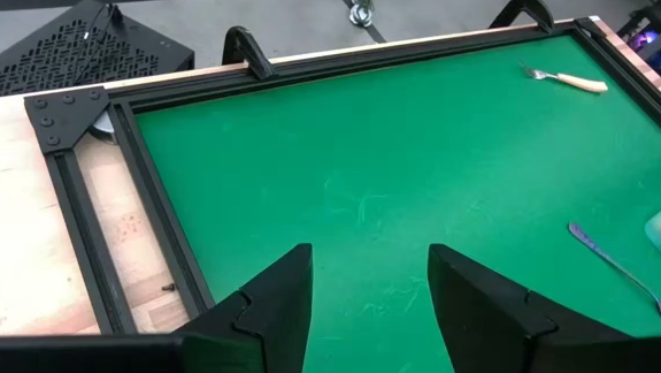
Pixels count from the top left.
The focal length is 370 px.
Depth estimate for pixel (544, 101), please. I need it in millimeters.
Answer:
600 mm
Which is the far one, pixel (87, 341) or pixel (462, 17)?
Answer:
pixel (462, 17)
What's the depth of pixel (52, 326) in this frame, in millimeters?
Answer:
264 mm
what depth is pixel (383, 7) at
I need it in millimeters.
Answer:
2118 mm
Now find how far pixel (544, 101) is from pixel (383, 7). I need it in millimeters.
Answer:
1752 mm
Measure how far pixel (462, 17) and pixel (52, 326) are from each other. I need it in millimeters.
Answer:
2572 mm
